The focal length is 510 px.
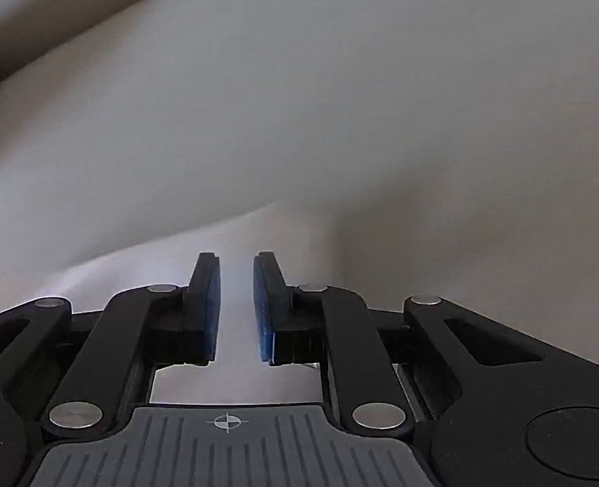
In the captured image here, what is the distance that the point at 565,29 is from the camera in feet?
0.575

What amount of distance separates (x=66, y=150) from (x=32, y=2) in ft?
0.879

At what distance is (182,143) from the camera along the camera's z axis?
0.258 metres

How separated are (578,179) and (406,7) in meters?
0.126

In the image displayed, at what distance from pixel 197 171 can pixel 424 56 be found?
0.119 metres

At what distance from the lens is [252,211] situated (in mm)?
211

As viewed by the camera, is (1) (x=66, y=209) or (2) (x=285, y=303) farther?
(1) (x=66, y=209)

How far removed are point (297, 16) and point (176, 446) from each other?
255 millimetres

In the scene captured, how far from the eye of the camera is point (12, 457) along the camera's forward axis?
50 millimetres

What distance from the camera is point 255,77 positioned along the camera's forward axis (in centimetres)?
25.5

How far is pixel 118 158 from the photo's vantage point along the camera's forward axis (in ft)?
0.926

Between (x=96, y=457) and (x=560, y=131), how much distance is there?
16.9 cm

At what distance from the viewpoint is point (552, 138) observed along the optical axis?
0.161 metres

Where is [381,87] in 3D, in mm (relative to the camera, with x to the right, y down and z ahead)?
(36, -66, 211)

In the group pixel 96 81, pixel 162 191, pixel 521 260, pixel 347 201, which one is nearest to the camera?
pixel 521 260

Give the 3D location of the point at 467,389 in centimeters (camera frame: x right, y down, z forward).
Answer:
(2.4, 2.1, 6.9)

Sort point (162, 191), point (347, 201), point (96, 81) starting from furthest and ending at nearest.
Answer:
point (96, 81), point (162, 191), point (347, 201)

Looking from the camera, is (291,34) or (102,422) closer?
(102,422)

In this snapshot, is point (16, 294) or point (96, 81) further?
point (96, 81)

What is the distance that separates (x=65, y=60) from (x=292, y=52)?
270mm

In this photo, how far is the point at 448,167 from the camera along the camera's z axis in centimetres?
17.7

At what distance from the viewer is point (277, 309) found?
3.90 inches

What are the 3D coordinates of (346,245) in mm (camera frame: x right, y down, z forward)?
(17, 1, 184)
